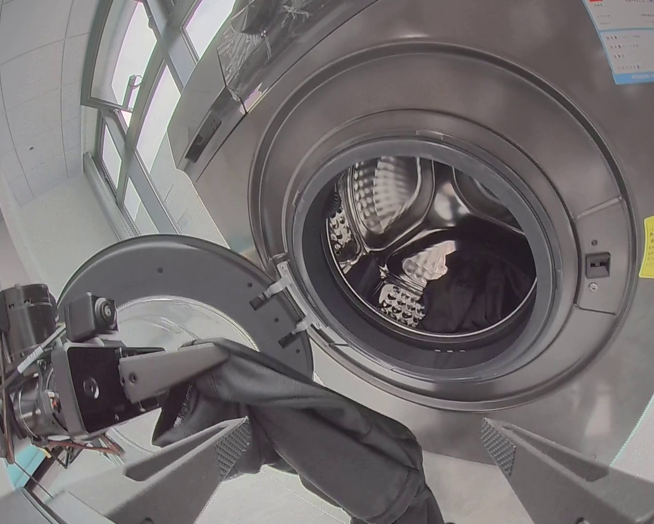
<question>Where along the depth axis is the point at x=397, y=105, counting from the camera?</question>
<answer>roughly 184 millimetres</answer>
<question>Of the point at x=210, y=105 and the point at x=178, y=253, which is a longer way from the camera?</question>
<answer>the point at x=178, y=253</answer>
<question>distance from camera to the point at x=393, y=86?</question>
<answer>roughly 176 millimetres</answer>
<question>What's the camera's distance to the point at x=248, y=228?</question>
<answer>roughly 379 millimetres</answer>
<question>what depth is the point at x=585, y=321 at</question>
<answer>roughly 154 millimetres</answer>
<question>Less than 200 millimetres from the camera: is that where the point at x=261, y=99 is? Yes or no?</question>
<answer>no</answer>
